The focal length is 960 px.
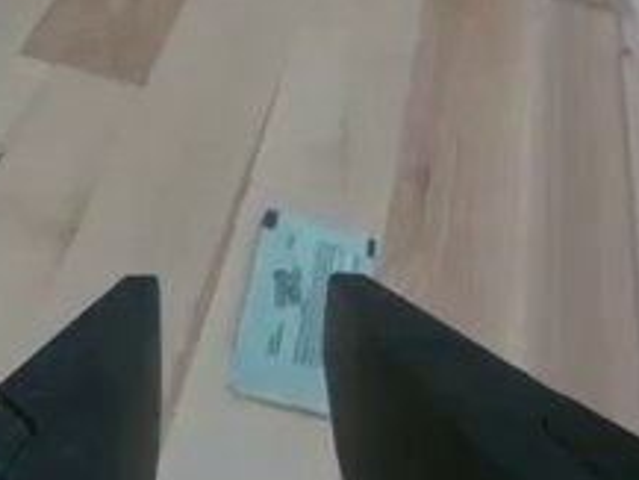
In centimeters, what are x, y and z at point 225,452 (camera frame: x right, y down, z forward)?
(-2.4, 5.2, 24.3)

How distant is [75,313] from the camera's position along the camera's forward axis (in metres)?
0.258

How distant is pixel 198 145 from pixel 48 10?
84 mm

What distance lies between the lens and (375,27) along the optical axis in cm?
36.5

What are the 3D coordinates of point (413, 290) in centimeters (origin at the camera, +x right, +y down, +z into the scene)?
(2.6, 1.4, 28.9)

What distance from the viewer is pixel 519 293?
0.976 feet

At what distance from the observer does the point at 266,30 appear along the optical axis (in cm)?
35.0

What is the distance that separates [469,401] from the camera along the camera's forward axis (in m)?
0.079

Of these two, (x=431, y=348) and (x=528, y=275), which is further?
(x=528, y=275)

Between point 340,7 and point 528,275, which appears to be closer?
point 528,275

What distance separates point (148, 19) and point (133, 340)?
273mm

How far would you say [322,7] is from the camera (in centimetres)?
36.6

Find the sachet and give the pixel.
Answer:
(304, 310)

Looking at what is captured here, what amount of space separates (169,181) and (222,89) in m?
0.048

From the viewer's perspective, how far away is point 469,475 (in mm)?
73

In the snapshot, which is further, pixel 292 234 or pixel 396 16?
pixel 396 16

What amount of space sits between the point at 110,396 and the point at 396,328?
1.18 inches

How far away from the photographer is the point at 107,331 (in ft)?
0.288
